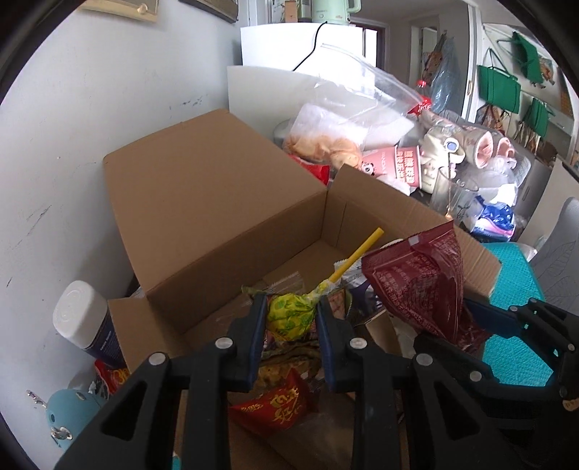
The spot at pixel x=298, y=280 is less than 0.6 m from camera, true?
yes

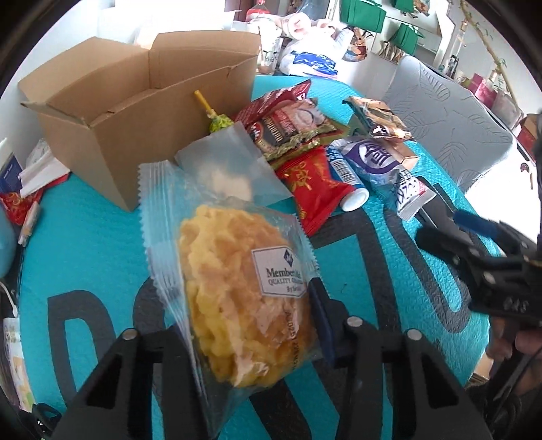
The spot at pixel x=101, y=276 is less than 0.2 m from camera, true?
yes

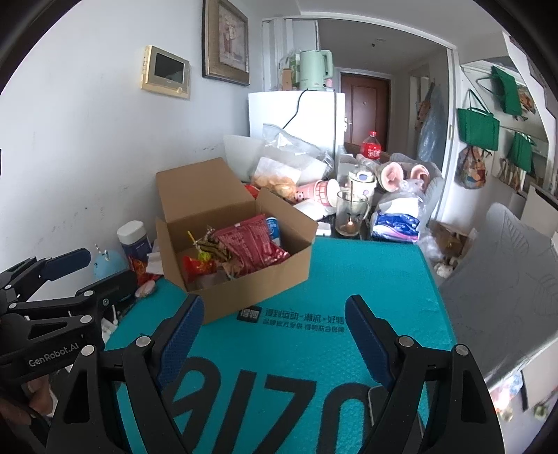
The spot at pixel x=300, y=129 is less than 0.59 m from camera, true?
no

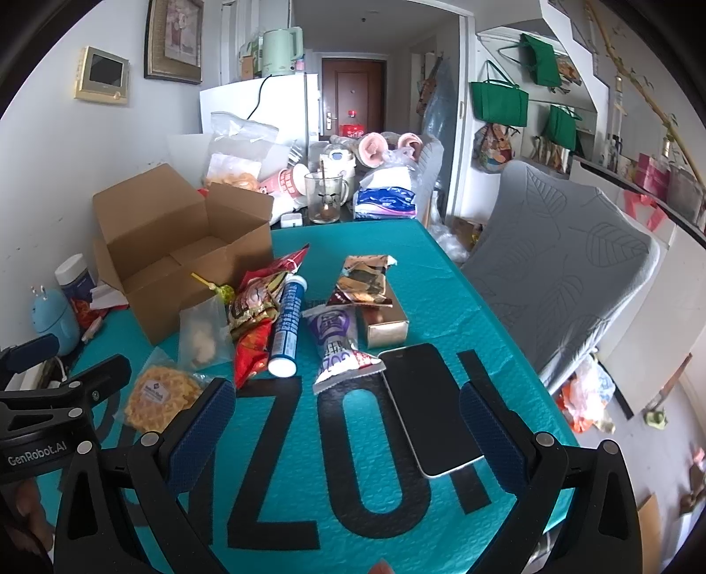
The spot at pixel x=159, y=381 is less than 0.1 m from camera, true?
no

